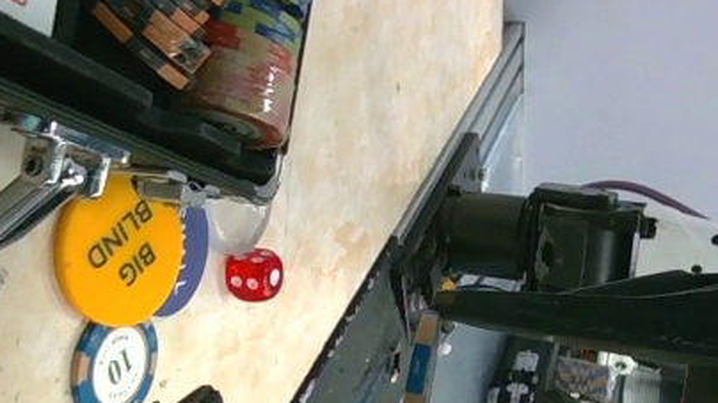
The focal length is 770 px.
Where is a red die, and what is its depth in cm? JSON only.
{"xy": [253, 270], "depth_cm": 30.5}
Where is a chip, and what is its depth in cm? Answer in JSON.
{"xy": [118, 350], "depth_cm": 24.6}
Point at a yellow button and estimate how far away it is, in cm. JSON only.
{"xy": [118, 240], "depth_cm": 23.2}
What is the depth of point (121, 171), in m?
0.207
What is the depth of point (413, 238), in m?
0.521
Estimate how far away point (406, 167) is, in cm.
50.2
